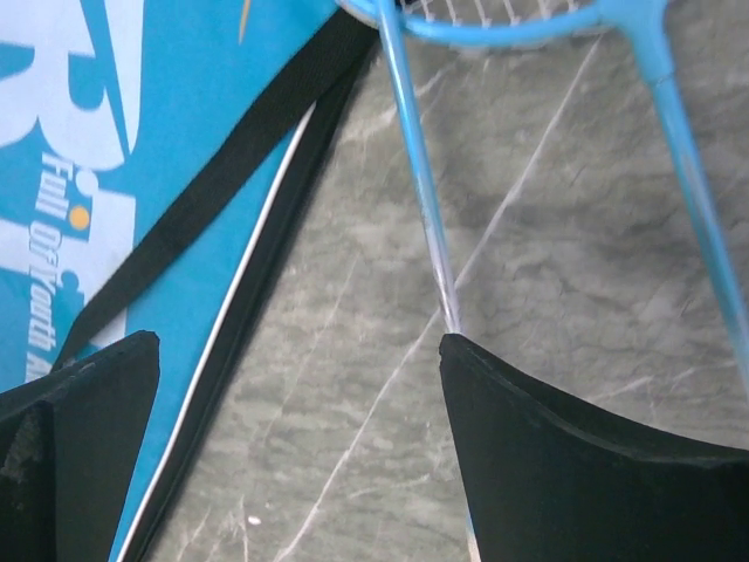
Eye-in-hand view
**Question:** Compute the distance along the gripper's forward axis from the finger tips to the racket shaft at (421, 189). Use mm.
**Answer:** 80

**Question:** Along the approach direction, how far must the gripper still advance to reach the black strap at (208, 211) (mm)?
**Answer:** 92

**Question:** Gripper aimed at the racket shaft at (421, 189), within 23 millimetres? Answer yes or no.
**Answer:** No

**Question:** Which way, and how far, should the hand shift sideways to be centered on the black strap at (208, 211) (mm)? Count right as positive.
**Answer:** -44

